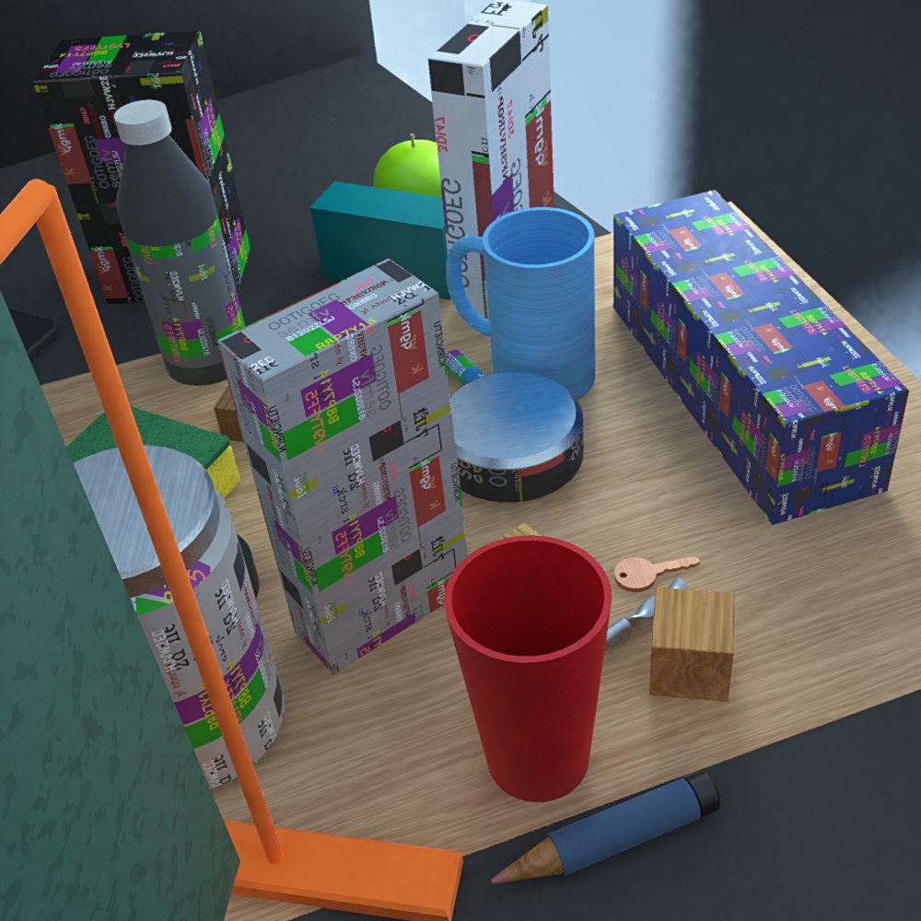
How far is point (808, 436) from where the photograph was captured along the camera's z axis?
2.060ft

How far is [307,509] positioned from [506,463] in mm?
163

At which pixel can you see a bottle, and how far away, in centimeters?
[175, 246], 73.0 centimeters

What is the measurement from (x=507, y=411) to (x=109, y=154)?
0.326 meters

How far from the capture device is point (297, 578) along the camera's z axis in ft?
1.912

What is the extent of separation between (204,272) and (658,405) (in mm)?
292

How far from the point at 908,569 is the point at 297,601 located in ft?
1.042

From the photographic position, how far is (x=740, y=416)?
0.669m

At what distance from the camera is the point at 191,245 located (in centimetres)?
73.4

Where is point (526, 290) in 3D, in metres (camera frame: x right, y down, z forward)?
(0.038, -0.098, 0.697)

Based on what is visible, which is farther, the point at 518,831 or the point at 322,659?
the point at 322,659

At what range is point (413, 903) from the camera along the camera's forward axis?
0.508m

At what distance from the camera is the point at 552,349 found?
725mm

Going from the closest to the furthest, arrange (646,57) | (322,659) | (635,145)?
(322,659)
(646,57)
(635,145)

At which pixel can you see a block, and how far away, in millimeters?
(380, 233), 836 millimeters

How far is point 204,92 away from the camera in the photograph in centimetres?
81.3

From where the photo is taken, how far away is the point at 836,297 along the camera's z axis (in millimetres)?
1019

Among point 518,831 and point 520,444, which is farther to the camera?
point 520,444

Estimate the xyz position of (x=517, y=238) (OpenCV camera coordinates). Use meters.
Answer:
(0.035, -0.136, 0.741)
